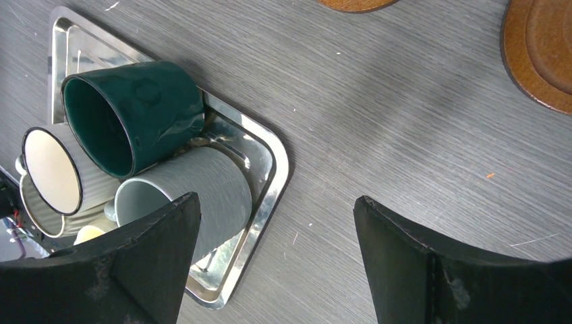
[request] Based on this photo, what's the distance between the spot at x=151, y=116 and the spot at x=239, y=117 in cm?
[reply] 7.5 centimeters.
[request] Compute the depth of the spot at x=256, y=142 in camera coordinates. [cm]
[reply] 27.5 centimeters.
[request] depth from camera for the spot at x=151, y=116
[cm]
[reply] 22.9 centimeters.
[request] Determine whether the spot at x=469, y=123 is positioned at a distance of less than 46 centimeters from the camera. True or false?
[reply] True.
